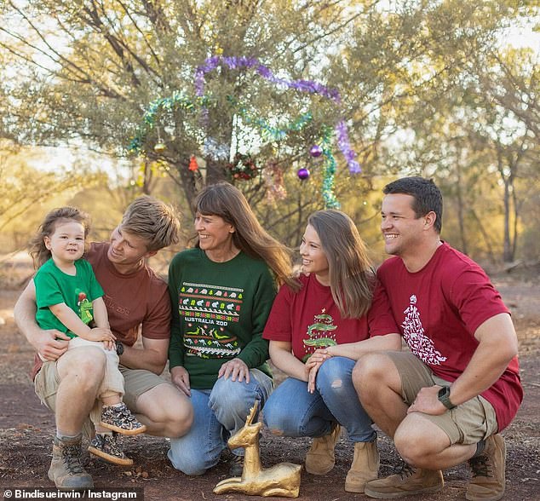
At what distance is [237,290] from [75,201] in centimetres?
998

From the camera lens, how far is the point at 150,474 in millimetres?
3451

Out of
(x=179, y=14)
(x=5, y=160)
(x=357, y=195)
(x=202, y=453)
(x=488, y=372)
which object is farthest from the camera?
(x=5, y=160)

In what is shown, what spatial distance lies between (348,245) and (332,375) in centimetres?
58

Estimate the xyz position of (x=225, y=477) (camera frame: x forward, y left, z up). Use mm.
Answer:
(3432, 201, -1023)

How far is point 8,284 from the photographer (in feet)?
44.7

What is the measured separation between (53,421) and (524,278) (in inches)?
471

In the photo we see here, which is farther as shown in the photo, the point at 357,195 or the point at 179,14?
the point at 357,195

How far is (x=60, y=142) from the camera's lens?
22.4 feet

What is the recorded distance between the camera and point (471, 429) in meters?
2.99

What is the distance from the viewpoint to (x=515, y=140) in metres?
11.1

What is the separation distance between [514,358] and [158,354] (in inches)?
64.4

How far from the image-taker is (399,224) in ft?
10.5

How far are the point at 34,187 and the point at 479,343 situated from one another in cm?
900

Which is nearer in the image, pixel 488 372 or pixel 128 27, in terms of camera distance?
pixel 488 372

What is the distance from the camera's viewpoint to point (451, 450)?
2971mm

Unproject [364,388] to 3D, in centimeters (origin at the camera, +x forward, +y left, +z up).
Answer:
(309, -38, -56)

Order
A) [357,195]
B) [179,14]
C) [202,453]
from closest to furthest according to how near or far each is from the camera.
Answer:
1. [202,453]
2. [179,14]
3. [357,195]

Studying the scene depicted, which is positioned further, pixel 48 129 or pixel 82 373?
pixel 48 129

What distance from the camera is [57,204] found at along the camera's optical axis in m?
12.4

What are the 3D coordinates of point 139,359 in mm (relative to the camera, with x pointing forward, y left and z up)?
(3617, 621, -520)

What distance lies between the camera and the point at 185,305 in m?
3.68

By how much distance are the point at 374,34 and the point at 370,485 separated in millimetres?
4511
